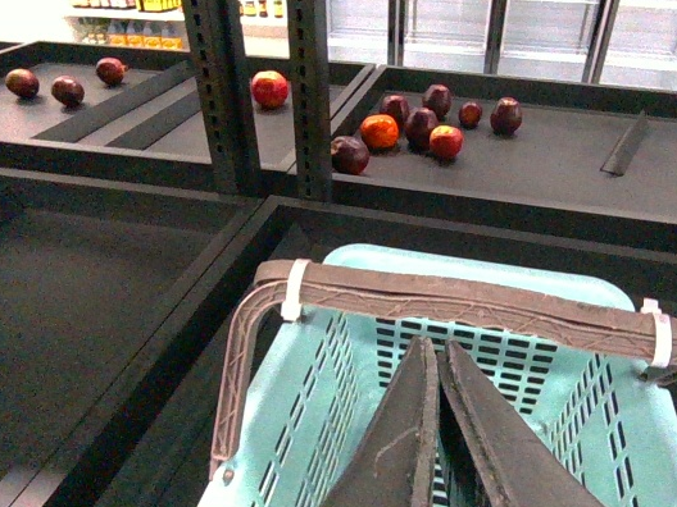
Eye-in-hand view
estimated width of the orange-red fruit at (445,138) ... 6.9 centimetres
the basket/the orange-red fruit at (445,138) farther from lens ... The orange-red fruit
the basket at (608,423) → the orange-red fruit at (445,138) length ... 79.0 centimetres
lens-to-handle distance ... 29.1 centimetres
